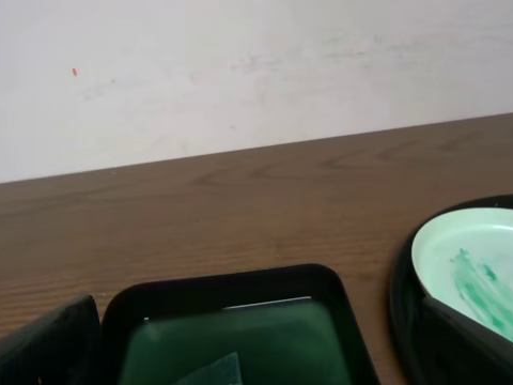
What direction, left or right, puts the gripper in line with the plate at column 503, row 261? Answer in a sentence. To grasp the plate at column 503, row 261, the jaws have to slide right.
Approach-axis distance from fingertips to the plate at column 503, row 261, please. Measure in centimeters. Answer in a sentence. The fingertips would draw level with the plate at column 503, row 261 after a forward move of 18.6 centimeters.
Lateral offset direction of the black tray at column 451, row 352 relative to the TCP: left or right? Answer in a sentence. The black tray at column 451, row 352 is positioned to the gripper's right.
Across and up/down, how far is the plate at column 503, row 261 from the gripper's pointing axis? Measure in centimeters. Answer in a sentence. The in-plane displacement from the gripper axis to the plate at column 503, row 261 amounts to 22.8 centimeters right and 12.3 centimeters down.
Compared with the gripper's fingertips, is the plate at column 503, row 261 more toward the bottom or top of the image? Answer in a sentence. The plate at column 503, row 261 is closer to the top edge than the gripper's fingertips.
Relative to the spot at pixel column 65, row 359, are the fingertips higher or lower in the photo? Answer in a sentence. In the photo, the fingertips appear higher than the spot at pixel column 65, row 359.
